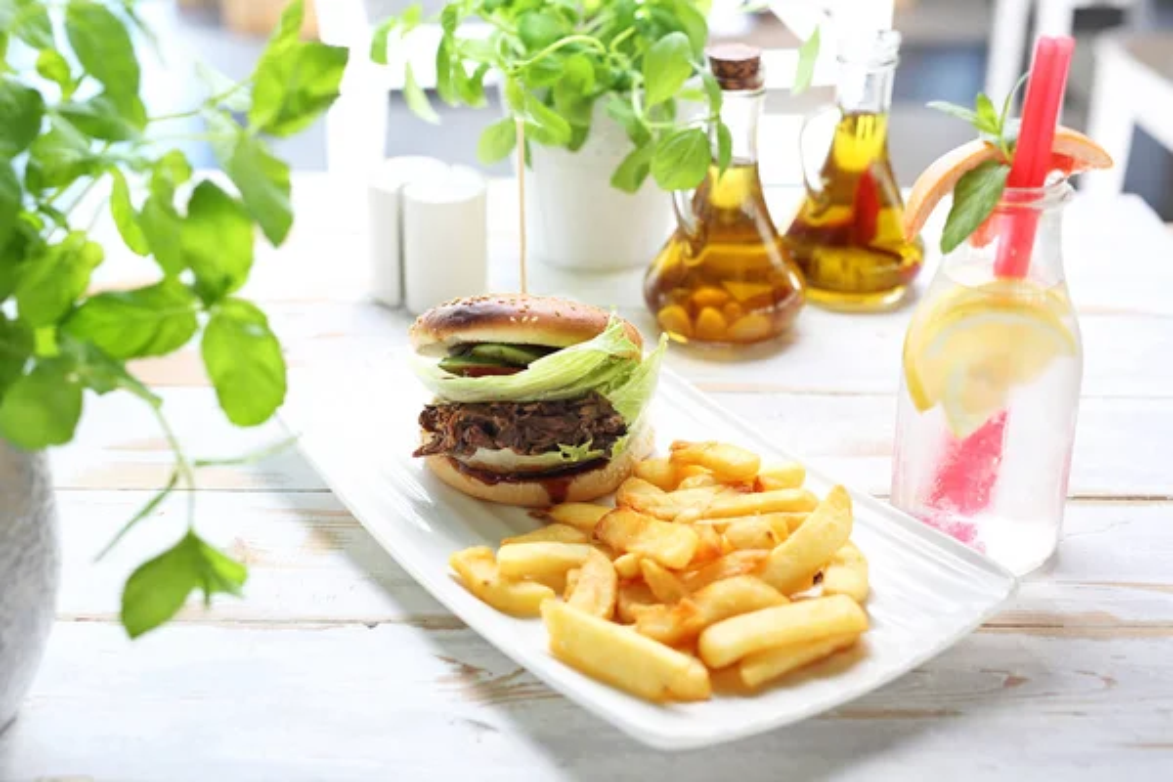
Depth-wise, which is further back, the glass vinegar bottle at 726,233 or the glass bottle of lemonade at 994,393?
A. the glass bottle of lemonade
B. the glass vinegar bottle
B

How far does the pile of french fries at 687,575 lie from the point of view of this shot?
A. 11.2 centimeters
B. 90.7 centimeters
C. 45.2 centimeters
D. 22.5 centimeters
B

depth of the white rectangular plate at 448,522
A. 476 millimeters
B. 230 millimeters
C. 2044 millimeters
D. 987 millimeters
D

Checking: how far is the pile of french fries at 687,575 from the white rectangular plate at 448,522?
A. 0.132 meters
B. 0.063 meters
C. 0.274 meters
A

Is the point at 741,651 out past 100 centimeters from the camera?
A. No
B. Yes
A

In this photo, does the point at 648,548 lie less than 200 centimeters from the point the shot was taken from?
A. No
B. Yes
B

